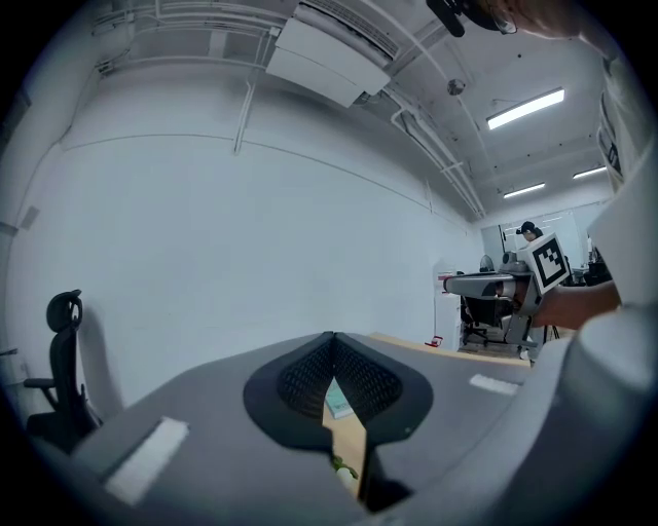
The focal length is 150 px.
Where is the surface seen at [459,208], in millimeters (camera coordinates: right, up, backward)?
(3255, 1356, -3116)

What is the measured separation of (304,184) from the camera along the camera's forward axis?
3.268 ft

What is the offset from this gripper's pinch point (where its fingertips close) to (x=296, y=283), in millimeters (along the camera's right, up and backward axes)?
(-195, -69, -785)

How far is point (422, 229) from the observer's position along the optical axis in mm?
1785

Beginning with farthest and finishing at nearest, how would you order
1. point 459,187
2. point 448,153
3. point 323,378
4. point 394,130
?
point 459,187, point 394,130, point 448,153, point 323,378

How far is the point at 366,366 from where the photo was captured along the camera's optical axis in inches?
3.00

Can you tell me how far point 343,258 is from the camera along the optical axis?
108.3cm

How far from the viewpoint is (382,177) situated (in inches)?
58.41

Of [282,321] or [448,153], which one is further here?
[448,153]

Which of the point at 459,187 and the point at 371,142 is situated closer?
the point at 371,142

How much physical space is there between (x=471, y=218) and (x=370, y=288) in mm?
5225

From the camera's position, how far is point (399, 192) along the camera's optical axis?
161.0cm

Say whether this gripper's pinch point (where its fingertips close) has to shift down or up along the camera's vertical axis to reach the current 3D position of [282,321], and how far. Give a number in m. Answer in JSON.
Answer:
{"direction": "down", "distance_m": 0.278}

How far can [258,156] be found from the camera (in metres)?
0.84

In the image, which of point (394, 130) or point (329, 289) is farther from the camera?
point (394, 130)

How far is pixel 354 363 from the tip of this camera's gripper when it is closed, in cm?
2.7

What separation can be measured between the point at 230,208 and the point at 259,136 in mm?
591

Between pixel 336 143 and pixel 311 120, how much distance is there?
12.26 inches

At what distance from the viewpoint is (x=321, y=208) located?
1.04 meters

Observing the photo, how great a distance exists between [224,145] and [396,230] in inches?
61.72

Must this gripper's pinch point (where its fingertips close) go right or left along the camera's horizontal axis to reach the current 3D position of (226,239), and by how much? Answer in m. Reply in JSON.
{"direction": "left", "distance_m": 0.540}

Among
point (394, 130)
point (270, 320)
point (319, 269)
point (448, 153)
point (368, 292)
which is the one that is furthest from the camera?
point (394, 130)

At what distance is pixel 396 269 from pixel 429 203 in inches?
57.75

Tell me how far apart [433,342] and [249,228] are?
5.789ft

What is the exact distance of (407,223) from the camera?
5.262 feet

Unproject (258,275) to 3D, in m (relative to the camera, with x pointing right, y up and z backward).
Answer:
(-0.376, -0.074, -0.794)

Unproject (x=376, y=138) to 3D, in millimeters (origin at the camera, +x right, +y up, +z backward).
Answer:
(592, 1533, -1580)
